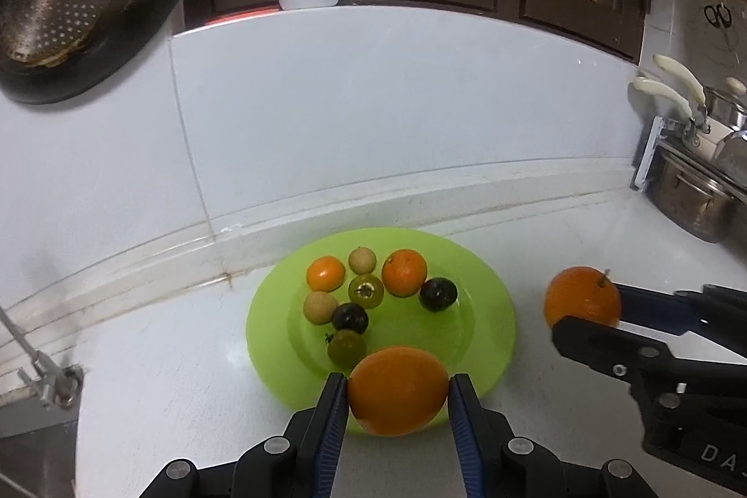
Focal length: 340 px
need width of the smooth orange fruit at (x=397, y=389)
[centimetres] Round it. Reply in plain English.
The true width of the smooth orange fruit at (x=397, y=389) is 3cm.

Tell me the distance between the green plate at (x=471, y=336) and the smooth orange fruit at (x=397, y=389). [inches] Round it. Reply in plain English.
Between the green plate at (x=471, y=336) and the smooth orange fruit at (x=397, y=389), the distance is 7in.

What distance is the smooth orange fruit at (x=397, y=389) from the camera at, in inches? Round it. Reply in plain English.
The camera sees the smooth orange fruit at (x=397, y=389) at a depth of 4in.

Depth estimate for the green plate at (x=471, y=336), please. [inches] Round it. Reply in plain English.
In camera coordinates, the green plate at (x=471, y=336) has a depth of 10in.

